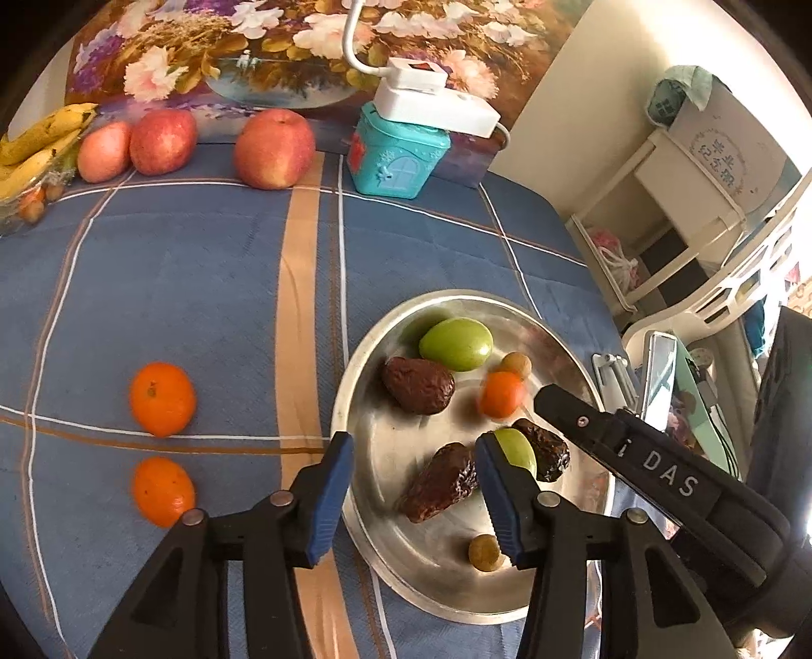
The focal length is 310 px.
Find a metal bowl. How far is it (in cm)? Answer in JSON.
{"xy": [424, 563], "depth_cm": 15.4}
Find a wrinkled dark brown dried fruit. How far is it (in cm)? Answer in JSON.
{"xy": [421, 385], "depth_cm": 18.0}
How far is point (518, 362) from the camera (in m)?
0.228
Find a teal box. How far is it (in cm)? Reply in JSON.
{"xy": [393, 156], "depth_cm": 23.7}
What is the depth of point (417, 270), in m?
0.244
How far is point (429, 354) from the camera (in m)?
0.203
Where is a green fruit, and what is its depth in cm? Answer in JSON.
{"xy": [461, 344], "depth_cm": 20.0}
